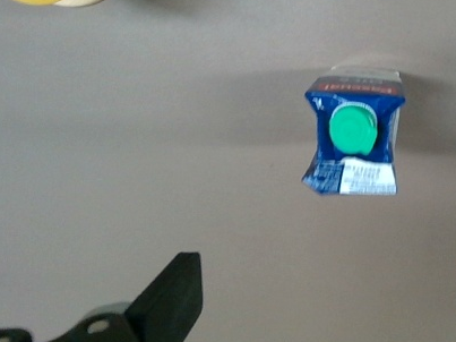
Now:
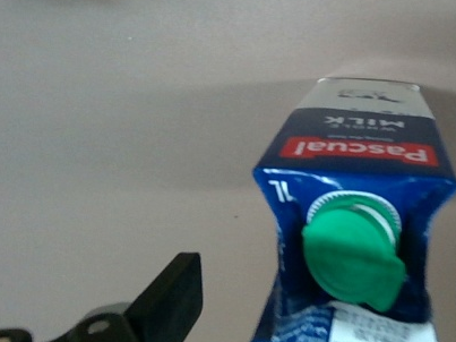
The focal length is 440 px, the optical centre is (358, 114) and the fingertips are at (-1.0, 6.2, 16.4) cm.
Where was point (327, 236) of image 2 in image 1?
[341, 121]
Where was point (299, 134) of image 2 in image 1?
[325, 84]
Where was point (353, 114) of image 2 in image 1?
[354, 78]
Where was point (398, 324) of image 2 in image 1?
[375, 167]
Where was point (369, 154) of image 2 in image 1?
[362, 90]
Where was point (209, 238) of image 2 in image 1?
[253, 181]
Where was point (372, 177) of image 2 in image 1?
[364, 97]
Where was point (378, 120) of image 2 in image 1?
[368, 80]
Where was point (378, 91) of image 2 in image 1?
[370, 70]
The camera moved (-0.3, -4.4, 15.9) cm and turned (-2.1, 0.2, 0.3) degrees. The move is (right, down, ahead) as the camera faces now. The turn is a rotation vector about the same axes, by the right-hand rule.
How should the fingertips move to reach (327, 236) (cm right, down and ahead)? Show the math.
Match in image 1: (341, 121)
Lens distortion: small
With the camera's turn undone = (341, 121) rotated by (2.1, -0.2, -0.3) degrees = (339, 105)
Parallax in y = 105 − 236 = -131 px
Pixels from centre = 105 − 114 = -9 px
Depth = (focal length × move down − pixels from centre × move ahead) ÷ parallax = (440 × (-4.4) − (-9) × 15.9) ÷ (-131) = (-1936 − (-143.1)) ÷ (-131) = -1792.9 ÷ (-131) = 13.7 cm
Right of the camera = (x − centre x) × depth ÷ focal length = (327 − 358) × 13.7 ÷ 440 = -1.0 cm
Down from the camera = (y − centre y) × depth ÷ focal length = (236 − 114) × 13.7 ÷ 440 = 3.8 cm
Offset = (right, down, depth) − fingertips = (-1.0, 3.8, 13.7) − (-1.0, 6.2, 16.4) = (0.0, -2.4, -2.7) cm
Between the fingers? no
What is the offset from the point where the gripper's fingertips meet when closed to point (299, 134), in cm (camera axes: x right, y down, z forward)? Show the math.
Match in image 1: (325, 84)
Lens distortion: small
With the camera's turn undone = (325, 84) rotated by (2.1, -0.2, -0.3) degrees = (323, 68)
Parallax in y = 68 − 134 = -66 px
Pixels from centre = 68 − 114 = -46 px
Depth = (focal length × move down − pixels from centre × move ahead) ÷ parallax = (440 × (-4.4) − (-46) × 15.9) ÷ (-66) = (-1936 − (-731.4)) ÷ (-66) = -1204.6 ÷ (-66) = 18.3 cm
Right of the camera = (x − centre x) × depth ÷ focal length = (299 − 358) × 18.3 ÷ 440 = -2.5 cm
Down from the camera = (y − centre y) × depth ÷ focal length = (134 − 114) × 18.3 ÷ 440 = 0.8 cm
Offset = (right, down, depth) − fingertips = (-2.5, 0.8, 18.3) − (-1.0, 6.2, 16.4) = (-1.5, -5.4, 1.9) cm
Between the fingers? no
